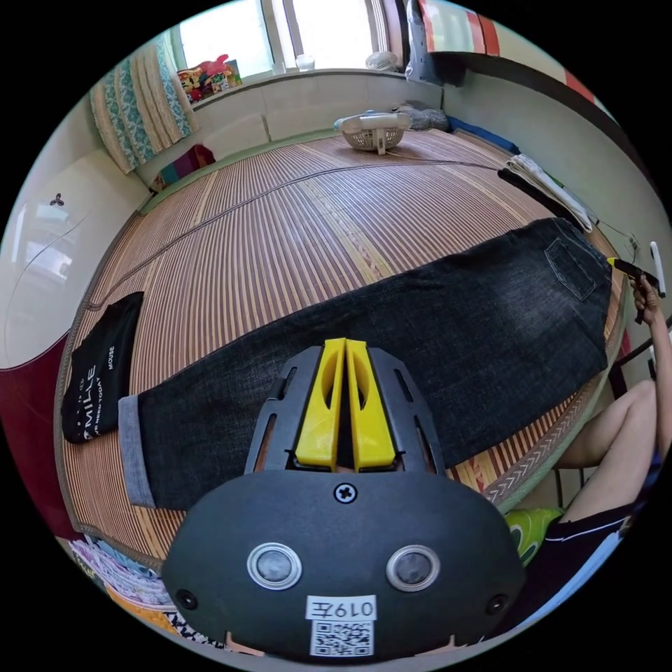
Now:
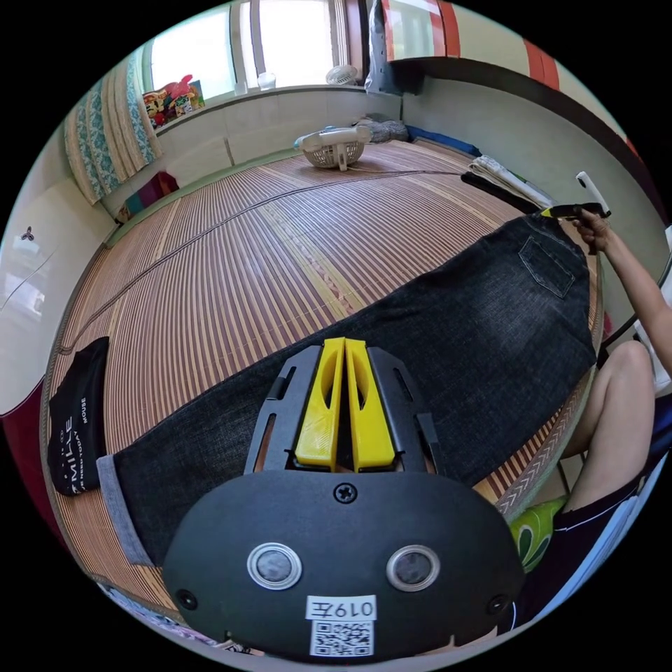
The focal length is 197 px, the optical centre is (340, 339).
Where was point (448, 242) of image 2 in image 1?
[477, 231]
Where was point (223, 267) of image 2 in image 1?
[264, 233]
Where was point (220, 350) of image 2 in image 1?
[258, 302]
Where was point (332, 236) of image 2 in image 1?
[368, 213]
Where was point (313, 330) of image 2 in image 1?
[345, 290]
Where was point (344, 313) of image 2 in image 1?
[374, 279]
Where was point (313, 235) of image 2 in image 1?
[350, 211]
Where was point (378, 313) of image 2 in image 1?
[407, 281]
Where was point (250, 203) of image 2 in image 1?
[289, 178]
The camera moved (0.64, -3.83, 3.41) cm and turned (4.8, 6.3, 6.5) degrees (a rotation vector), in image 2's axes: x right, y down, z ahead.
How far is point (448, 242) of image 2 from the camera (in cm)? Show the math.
In image 1: (477, 231)
Lens distortion: too large to triangulate
Depth ≈ 42.0 cm
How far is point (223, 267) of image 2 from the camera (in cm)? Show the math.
In image 1: (264, 233)
Lens distortion: too large to triangulate
Depth ≈ 40.4 cm
